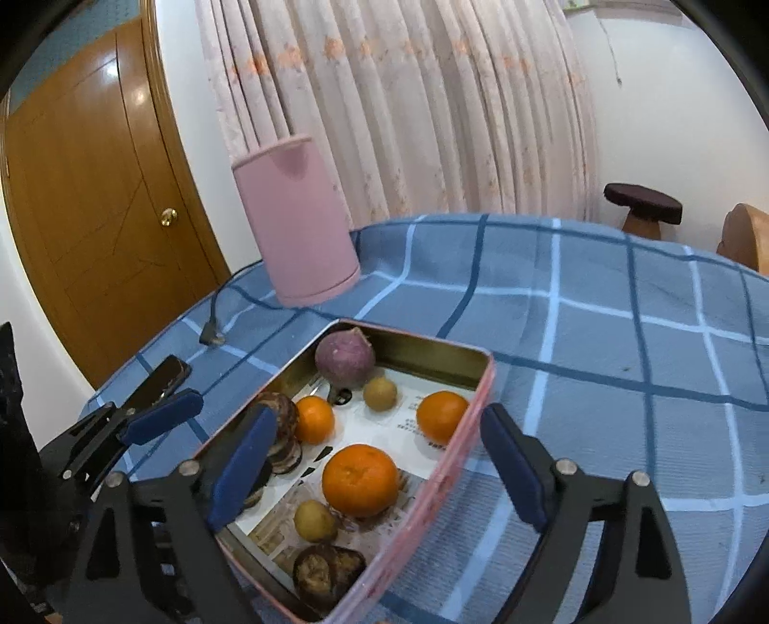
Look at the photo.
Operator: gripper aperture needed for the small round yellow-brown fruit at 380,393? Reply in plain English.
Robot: Width-wise, the small round yellow-brown fruit at 380,393 comes in at 2.6 cm.
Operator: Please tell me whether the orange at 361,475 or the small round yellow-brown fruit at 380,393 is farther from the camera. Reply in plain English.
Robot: Seen from the camera, of the orange at 361,475 and the small round yellow-brown fruit at 380,393 the further one is the small round yellow-brown fruit.
